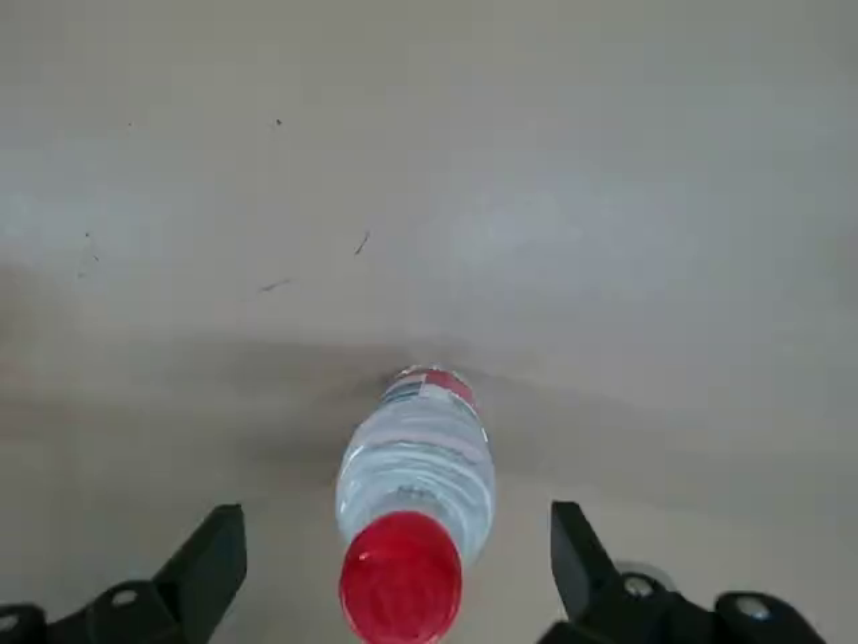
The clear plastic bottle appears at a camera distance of 16.1 centimetres.
